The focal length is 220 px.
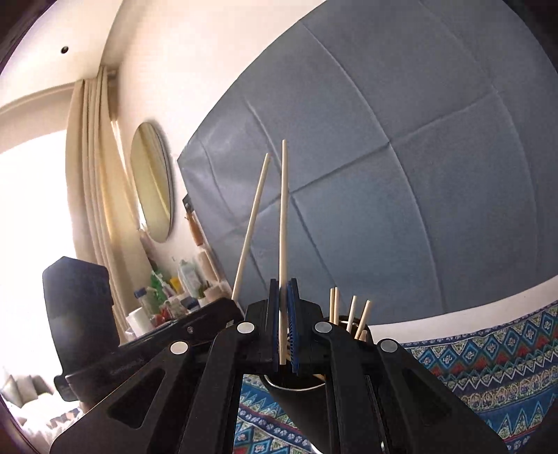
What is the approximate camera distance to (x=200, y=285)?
761 millimetres

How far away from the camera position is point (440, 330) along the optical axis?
0.258 m

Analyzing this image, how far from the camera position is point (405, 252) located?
300mm

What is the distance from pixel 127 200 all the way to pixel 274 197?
1130 millimetres

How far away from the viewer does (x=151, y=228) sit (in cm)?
99.3

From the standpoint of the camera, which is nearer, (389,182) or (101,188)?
(389,182)

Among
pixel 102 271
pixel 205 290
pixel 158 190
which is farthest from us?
pixel 158 190

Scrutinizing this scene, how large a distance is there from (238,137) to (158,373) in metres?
0.481

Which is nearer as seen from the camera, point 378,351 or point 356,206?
point 378,351

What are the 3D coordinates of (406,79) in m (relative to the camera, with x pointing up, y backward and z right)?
(0.225, -0.211, 0.187)

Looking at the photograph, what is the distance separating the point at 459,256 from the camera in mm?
240

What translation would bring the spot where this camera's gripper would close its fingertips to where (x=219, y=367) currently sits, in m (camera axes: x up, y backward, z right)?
(-0.006, 0.072, -0.020)

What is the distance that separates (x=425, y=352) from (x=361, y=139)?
35.1 centimetres

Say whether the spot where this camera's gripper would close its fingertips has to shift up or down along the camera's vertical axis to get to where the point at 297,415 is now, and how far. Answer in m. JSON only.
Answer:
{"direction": "down", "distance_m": 0.122}

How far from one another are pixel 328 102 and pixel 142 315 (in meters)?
0.761

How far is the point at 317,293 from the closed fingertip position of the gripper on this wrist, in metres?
0.340

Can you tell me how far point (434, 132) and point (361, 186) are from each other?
0.149 meters

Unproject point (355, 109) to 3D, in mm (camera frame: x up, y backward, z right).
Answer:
(193, -280, 120)

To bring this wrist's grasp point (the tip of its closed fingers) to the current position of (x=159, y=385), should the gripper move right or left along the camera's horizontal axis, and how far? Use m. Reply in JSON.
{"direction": "left", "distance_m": 0.042}

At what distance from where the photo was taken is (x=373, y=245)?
1.096ft

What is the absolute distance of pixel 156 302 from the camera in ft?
3.120

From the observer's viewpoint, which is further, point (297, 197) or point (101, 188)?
point (101, 188)

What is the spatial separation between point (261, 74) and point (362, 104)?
22.8cm

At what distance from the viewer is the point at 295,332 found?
0.081 metres

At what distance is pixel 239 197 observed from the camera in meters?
0.509

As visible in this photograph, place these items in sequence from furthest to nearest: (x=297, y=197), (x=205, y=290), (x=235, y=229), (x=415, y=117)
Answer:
(x=205, y=290)
(x=235, y=229)
(x=297, y=197)
(x=415, y=117)

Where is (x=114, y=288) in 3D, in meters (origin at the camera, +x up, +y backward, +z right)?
(-0.278, -0.805, -0.811)
